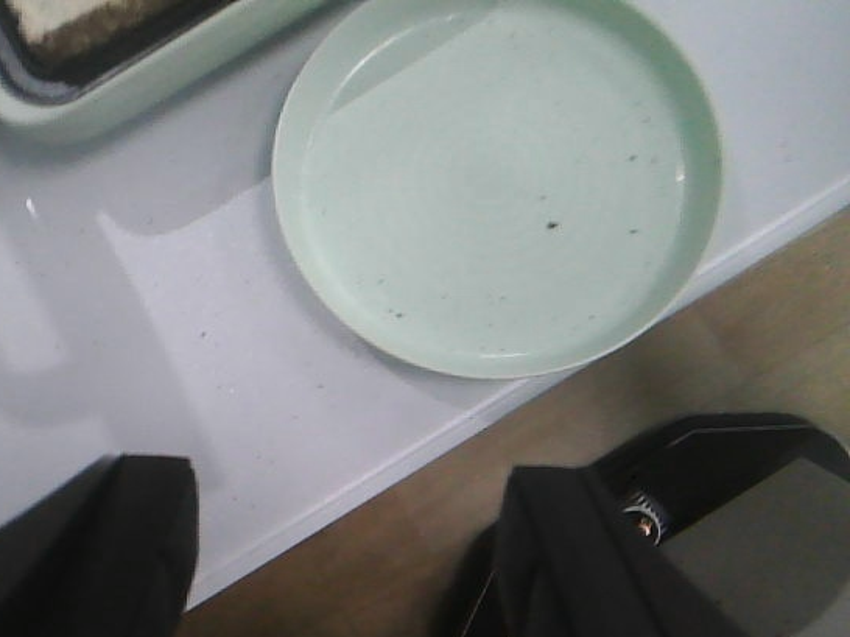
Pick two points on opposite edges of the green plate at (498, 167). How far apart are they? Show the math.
Physical size ≈ 18.2 cm
Edge pixels: (274, 189), (720, 189)
Apparent size = 720 - 274 = 446 px
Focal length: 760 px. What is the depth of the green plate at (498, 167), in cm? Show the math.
Distance from the camera = focal length · physical size / apparent size = 760 · 18.2 / 446 = 31.0 cm
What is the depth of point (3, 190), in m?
0.369
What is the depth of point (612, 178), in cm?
32.8
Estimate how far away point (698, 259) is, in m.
0.301
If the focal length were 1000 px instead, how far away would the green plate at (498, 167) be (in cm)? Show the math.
Distance from the camera = focal length · physical size / apparent size = 1000 · 18.2 / 446 = 40.8 cm
